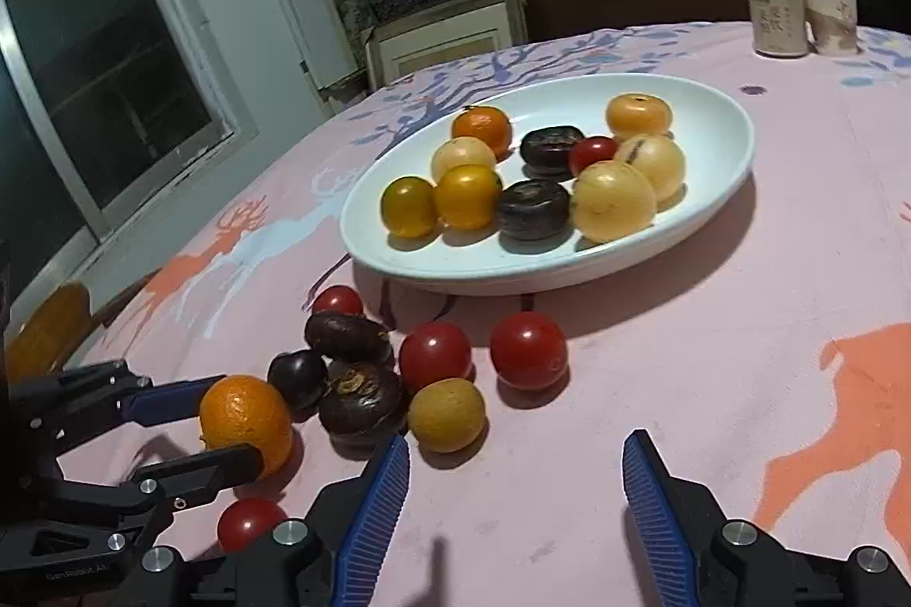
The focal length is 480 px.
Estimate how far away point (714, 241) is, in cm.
22.0
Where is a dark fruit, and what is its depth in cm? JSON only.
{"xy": [534, 210], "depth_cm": 22.9}
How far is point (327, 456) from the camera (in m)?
0.189
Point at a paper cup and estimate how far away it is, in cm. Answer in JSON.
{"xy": [830, 0], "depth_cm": 34.0}
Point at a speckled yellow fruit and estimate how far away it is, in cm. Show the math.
Pixel: (447, 413)
Edge pixels: (430, 384), (465, 447)
Size in the image = sqrt((465 - 430)**2 + (447 - 384)**2) = 72 px
Actual size ~ 2.6 cm
Depth = focal length * actual size / size in the image = 480 * 2.6 / 72 = 17.3 cm
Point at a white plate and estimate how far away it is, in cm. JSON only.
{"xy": [714, 133], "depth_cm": 26.2}
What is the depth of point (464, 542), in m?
0.146
